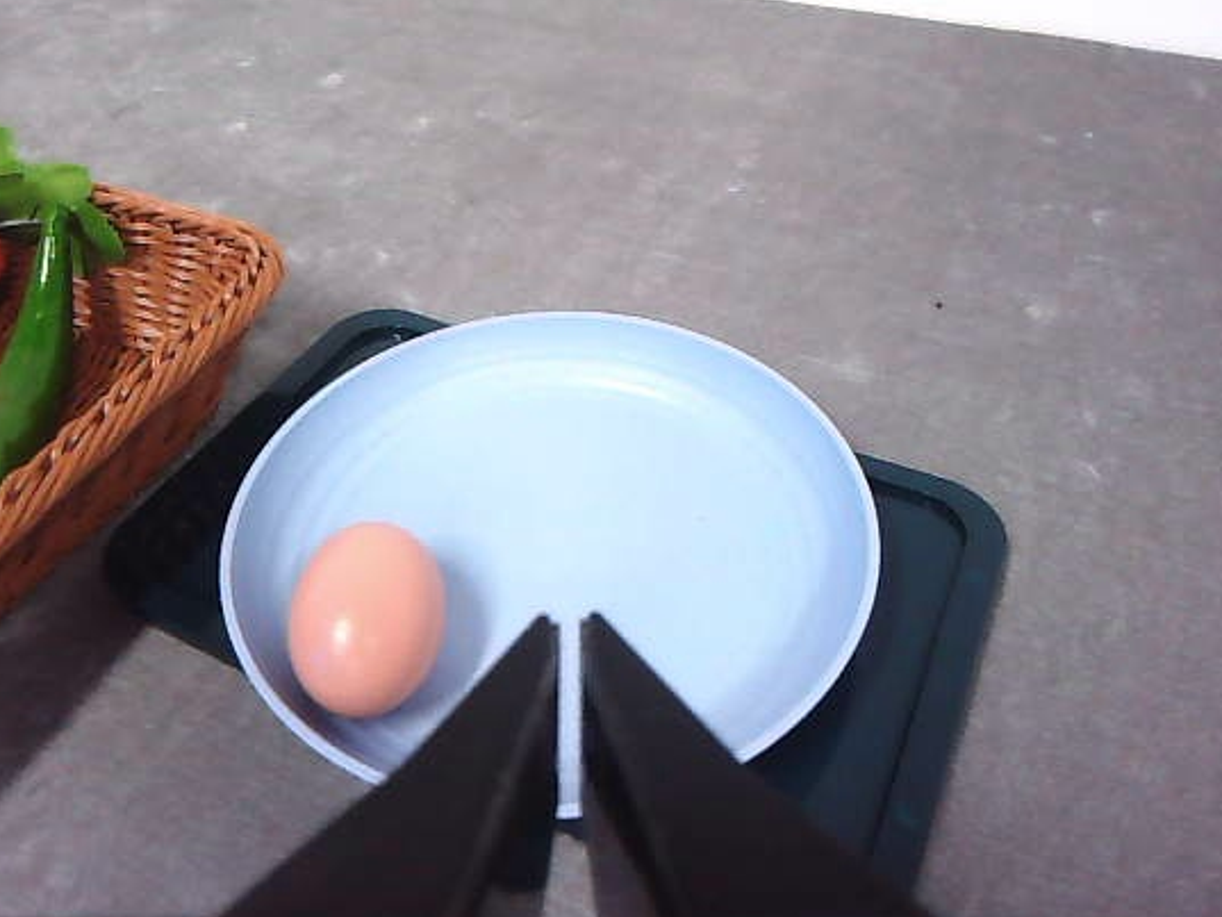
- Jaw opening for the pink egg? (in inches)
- about 1.6 in
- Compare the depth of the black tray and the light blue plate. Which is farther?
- the light blue plate
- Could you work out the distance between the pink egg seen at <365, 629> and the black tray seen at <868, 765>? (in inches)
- about 5.6 in
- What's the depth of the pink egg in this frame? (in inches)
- about 10.7 in
